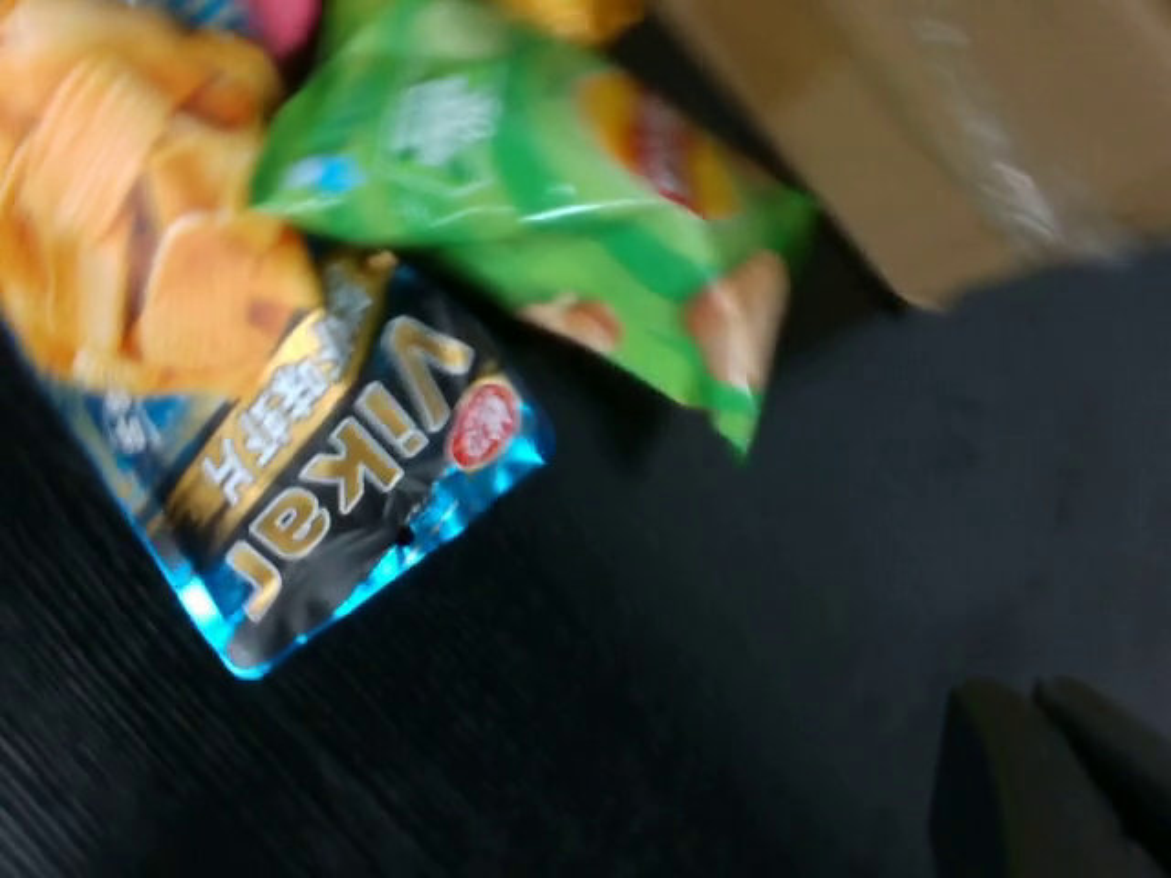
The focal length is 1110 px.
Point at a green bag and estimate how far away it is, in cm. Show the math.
Location: (452, 132)
Edges: (315, 74), (782, 310)
Apparent span = √((782 - 315)² + (310 - 74)²) = 523 px
True span ≈ 17.8 cm
Depth = focal length · true span / apparent span = 1110 · 17.8 / 523 = 37.8 cm
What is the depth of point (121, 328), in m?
0.351
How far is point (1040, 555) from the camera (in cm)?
50.3
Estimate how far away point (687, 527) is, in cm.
45.0
